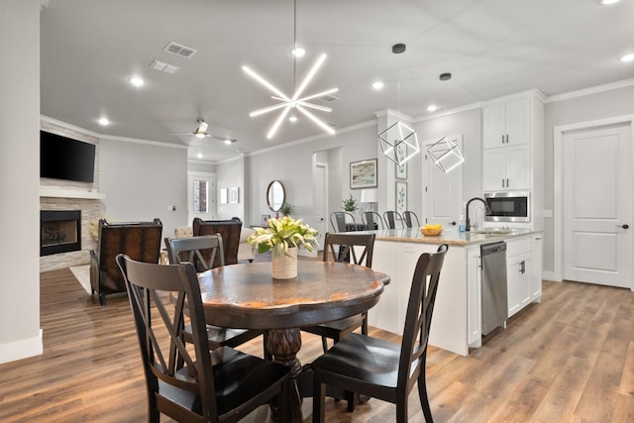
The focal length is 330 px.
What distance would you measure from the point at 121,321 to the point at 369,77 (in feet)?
13.3

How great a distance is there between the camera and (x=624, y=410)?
181 centimetres

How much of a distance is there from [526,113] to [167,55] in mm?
4934

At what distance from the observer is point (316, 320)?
4.02 feet

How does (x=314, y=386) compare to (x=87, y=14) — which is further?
(x=87, y=14)

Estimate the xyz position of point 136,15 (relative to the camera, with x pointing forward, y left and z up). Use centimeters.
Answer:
(286, 158, 171)

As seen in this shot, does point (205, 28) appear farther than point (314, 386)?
Yes

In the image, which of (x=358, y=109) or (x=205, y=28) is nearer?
(x=205, y=28)

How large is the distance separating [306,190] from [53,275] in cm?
512

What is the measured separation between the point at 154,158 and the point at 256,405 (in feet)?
27.3

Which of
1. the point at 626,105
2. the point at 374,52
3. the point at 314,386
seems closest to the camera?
the point at 314,386

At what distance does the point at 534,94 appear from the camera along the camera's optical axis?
4.82 m

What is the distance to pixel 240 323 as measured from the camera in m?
1.18

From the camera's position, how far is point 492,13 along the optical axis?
2.92m

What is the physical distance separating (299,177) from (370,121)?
8.03 feet

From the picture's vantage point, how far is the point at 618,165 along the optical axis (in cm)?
456

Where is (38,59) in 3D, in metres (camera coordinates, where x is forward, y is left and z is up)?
(2.56, 2.18, 1.18)

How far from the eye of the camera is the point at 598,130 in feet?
15.4

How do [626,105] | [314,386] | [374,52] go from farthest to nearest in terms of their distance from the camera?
[626,105] → [374,52] → [314,386]

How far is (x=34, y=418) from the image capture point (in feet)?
5.82

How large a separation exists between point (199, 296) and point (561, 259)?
5.72 m

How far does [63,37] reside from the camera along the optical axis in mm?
3229

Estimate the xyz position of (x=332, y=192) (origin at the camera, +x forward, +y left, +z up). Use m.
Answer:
(8.93, -0.42, 0.51)
